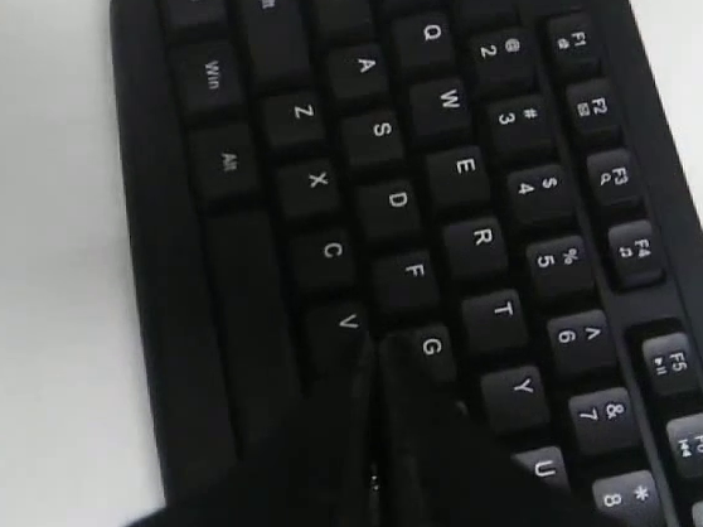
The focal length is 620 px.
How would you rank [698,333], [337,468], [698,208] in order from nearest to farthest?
1. [337,468]
2. [698,333]
3. [698,208]

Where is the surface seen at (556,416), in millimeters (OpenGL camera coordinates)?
(49, -37, -149)

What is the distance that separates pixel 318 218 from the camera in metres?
0.158

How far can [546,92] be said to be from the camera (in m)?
0.161

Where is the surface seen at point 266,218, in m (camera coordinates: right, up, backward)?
(-0.022, 0.011, -0.158)

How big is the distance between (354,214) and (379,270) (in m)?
0.016

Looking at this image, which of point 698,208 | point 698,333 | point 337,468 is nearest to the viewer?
point 337,468

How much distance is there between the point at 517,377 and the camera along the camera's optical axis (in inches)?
5.91

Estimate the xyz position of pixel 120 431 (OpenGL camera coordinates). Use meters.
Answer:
(-0.061, -0.044, -0.169)

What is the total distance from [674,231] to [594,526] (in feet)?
0.398

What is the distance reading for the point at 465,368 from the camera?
0.498ft

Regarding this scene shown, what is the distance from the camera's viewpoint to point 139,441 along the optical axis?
169 mm

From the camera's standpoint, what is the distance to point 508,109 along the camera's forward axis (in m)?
0.159

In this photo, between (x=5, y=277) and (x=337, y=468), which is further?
(x=5, y=277)

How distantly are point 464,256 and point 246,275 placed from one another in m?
0.055

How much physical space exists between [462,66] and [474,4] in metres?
0.017

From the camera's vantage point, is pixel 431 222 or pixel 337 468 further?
pixel 431 222

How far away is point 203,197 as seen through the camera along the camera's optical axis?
0.526 ft

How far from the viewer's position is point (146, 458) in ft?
0.553

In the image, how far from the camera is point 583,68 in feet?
0.525

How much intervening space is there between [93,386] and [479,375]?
0.102 meters

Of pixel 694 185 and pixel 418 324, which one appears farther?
pixel 694 185

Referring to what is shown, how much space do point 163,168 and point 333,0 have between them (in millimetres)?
63
